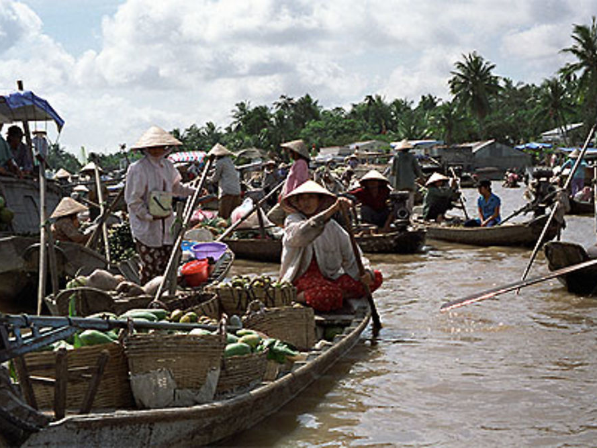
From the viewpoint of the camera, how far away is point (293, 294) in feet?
17.4

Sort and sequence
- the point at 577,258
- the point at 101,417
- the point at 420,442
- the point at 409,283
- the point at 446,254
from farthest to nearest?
the point at 446,254 → the point at 409,283 → the point at 577,258 → the point at 420,442 → the point at 101,417

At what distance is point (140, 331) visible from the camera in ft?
11.9

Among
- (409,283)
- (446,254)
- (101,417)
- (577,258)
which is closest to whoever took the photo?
(101,417)

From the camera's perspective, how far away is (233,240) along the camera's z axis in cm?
1098

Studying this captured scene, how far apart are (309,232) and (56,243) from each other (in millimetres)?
2423

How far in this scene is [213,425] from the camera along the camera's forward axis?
3.40m

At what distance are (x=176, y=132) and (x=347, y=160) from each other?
3251 centimetres

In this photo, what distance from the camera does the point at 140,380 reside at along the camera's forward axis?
3293mm

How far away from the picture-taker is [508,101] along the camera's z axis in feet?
235

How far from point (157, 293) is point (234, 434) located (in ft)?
5.58

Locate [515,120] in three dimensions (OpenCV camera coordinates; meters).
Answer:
(17.18, -8.20, 61.68)

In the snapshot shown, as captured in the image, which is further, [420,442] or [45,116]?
[45,116]

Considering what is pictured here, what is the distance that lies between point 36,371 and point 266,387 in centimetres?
109

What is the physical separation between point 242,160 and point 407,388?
33.6m

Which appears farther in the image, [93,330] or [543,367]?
[543,367]

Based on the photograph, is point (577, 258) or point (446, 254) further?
point (446, 254)

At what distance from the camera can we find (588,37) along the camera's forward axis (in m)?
42.2

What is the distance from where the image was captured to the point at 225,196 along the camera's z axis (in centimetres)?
1276

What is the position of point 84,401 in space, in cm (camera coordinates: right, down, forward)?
(-87, 72, 313)

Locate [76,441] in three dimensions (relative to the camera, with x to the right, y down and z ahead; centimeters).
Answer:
(-83, 82, 289)

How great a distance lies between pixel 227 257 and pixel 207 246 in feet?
2.62

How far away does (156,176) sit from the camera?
6.00m
